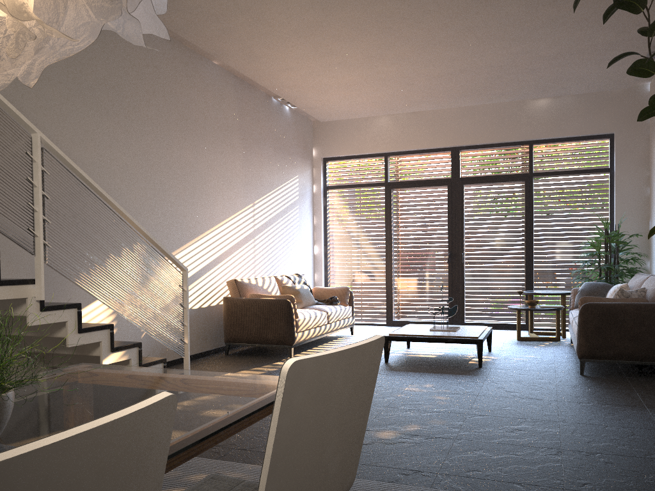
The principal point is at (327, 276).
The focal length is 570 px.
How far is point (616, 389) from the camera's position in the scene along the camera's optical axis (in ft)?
15.6

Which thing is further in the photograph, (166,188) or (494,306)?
(494,306)

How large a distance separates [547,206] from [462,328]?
3274 mm

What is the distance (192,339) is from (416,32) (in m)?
4.09

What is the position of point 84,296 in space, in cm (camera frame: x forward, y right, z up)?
(496, -213, -17)

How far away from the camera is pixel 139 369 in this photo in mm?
2084

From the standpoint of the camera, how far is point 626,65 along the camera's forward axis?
6830mm

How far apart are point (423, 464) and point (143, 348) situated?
3542mm

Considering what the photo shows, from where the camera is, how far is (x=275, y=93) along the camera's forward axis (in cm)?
778

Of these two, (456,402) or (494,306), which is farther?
(494,306)

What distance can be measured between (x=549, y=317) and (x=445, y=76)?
4001 millimetres

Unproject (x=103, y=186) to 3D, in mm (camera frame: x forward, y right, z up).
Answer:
(5170, -2046, 825)

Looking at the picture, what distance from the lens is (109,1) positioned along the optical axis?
1.33 m

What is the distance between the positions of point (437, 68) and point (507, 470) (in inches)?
207

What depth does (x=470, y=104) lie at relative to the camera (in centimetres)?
846

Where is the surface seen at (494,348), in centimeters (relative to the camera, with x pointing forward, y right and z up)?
(704, 207, -89)

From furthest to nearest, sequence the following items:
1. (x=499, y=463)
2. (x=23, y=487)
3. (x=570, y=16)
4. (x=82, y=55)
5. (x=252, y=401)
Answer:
(x=570, y=16) > (x=82, y=55) > (x=499, y=463) > (x=252, y=401) > (x=23, y=487)

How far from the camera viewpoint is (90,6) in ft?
4.46

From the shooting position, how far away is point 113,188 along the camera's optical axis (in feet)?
17.4

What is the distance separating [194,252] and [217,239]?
1.71ft

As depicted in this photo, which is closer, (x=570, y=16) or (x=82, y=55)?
(x=82, y=55)

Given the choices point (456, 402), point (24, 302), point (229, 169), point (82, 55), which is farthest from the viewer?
point (229, 169)

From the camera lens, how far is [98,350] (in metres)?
4.00
